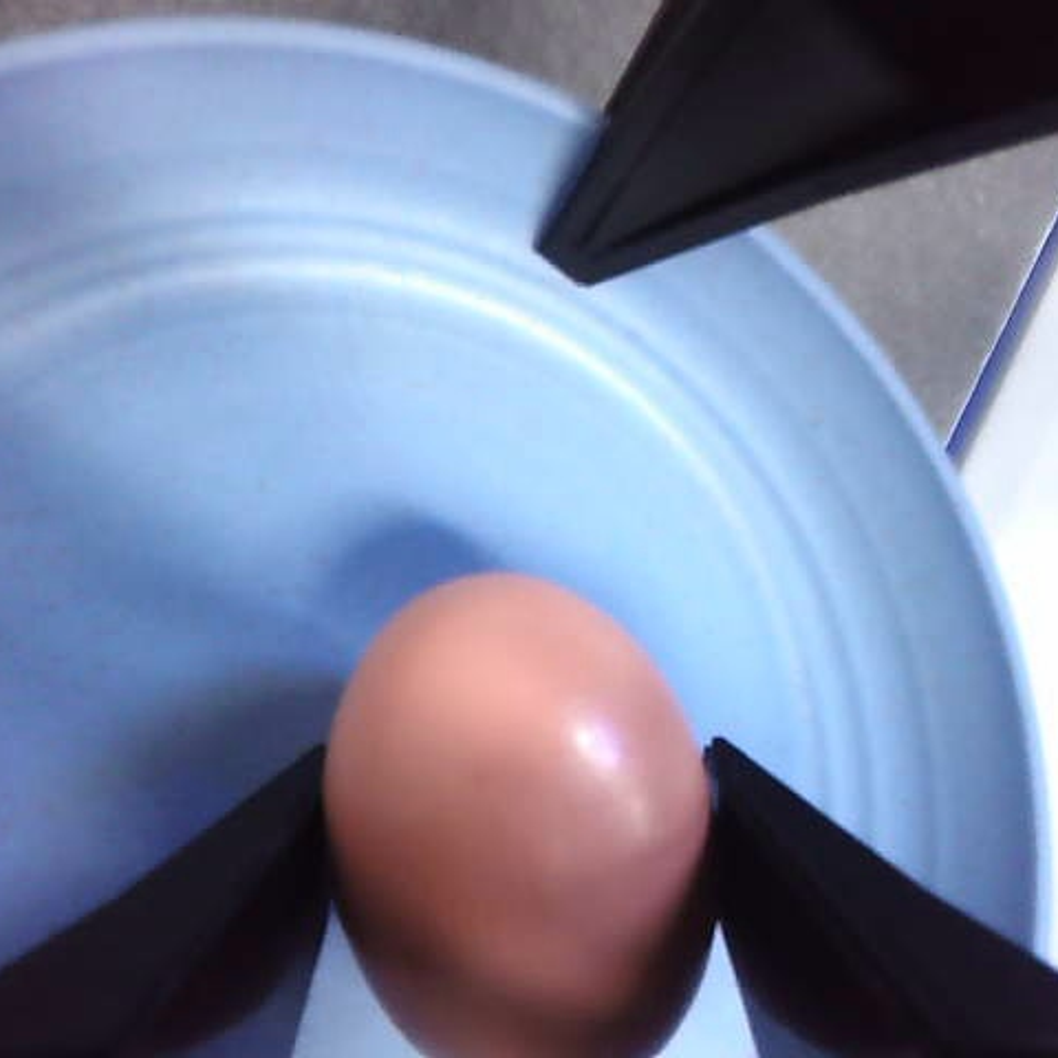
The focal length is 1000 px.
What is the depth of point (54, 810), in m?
0.13
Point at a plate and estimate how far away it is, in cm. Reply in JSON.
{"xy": [201, 358], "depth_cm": 14.3}
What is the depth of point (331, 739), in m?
0.10
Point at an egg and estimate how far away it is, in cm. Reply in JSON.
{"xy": [519, 781], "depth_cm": 9.3}
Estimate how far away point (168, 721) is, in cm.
14.0
